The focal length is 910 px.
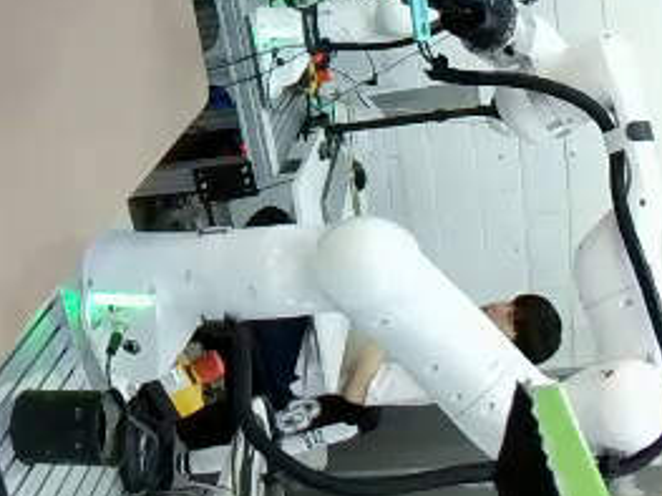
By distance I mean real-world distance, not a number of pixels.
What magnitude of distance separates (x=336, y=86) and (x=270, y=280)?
1645 mm

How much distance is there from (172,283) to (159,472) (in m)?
0.316

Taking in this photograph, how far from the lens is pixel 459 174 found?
3667 mm

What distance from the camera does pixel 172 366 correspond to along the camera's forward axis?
1.103 metres

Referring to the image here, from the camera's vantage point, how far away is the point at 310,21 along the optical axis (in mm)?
2147

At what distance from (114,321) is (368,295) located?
0.296m

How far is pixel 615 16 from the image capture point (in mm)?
3277

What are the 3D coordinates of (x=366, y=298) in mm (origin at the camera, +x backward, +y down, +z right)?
(-991, 55, 39)

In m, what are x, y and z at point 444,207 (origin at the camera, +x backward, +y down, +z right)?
(-3.739, -0.161, 0.469)

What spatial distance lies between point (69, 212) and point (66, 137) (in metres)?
0.064

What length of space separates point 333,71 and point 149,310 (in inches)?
63.68

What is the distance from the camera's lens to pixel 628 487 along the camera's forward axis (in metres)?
3.377

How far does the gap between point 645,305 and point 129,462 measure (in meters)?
0.662

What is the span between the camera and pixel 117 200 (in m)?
0.839

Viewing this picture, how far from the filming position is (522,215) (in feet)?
12.144

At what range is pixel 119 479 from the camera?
1.128 meters

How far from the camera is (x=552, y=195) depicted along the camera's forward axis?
3.640 m

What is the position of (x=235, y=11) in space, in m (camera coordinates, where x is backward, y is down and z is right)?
(-1.972, -0.525, -0.208)
